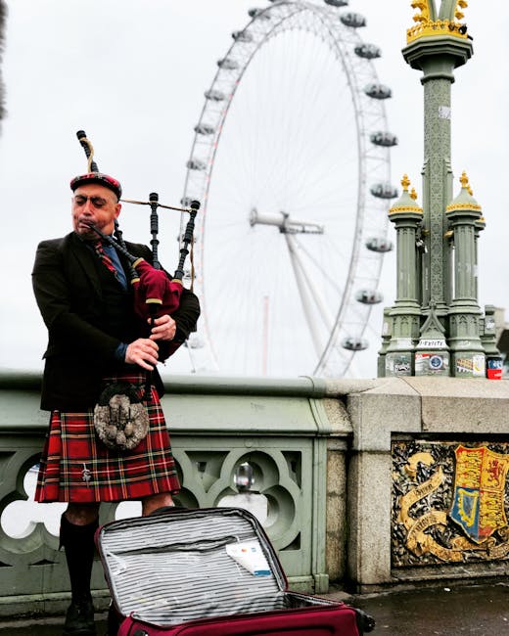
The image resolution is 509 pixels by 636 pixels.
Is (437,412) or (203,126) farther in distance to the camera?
(203,126)

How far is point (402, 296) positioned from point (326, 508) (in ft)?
27.9

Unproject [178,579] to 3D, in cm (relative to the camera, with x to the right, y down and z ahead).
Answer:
(-25, 85, 297)

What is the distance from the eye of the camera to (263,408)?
4.36 metres

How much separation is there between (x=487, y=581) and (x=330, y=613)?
2.36m

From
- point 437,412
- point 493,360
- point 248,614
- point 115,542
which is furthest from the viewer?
point 493,360

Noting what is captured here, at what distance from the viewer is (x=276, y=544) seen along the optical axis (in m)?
4.24

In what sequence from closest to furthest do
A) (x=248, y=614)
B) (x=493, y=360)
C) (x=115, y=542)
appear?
1. (x=248, y=614)
2. (x=115, y=542)
3. (x=493, y=360)

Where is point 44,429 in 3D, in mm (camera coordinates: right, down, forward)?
(-863, 457, 3744)

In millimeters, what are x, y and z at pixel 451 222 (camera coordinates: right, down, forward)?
(2688, -1301, 12406)

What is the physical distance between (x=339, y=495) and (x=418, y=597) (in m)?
0.60

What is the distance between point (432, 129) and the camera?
12.4m

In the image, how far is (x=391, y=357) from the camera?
12.0 meters

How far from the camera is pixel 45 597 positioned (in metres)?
3.73

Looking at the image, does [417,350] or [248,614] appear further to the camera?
[417,350]

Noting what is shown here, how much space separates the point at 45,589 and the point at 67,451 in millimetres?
790

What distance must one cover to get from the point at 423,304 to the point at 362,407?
8.49 metres

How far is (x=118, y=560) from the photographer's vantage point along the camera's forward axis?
2955mm

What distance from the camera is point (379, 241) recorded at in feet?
88.3

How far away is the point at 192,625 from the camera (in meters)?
2.42

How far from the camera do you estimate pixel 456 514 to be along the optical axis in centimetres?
467

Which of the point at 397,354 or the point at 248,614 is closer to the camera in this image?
the point at 248,614

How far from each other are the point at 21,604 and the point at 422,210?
998 centimetres
